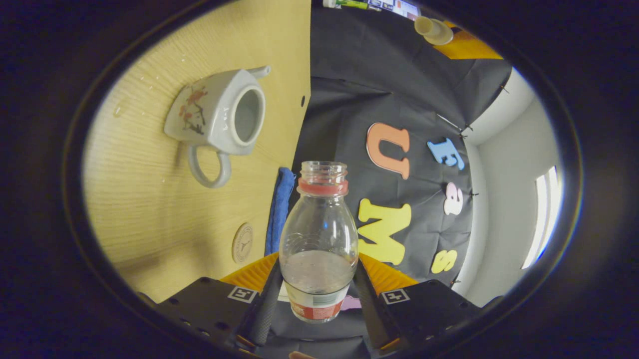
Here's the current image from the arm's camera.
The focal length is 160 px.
> Depth estimate for the spot at pixel (431, 171), please.
~836 mm
> Distance from the spot at pixel (317, 269) to the spot at pixel (303, 244)?
~22 mm
> camera to the spot at pixel (440, 218) distance pls
~787 mm
> Compare the depth of the spot at pixel (242, 293) and the spot at pixel (295, 92). Which is farther?
the spot at pixel (295, 92)
